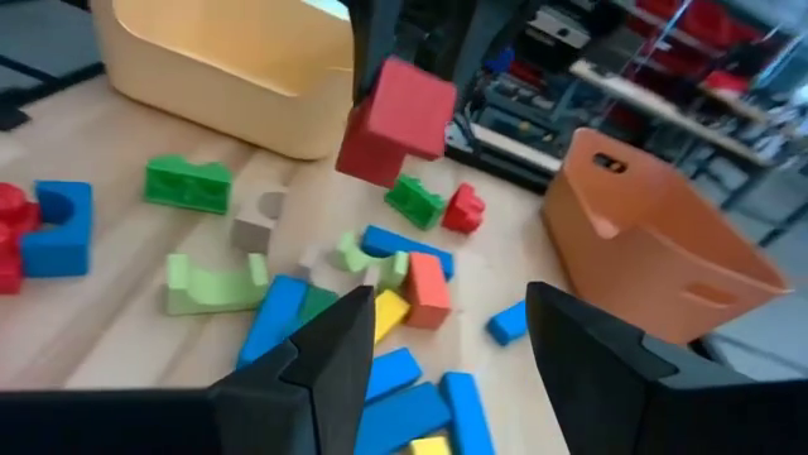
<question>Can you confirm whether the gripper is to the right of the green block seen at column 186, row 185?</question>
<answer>Yes.</answer>
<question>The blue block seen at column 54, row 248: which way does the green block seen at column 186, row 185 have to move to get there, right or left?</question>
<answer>Left.</answer>
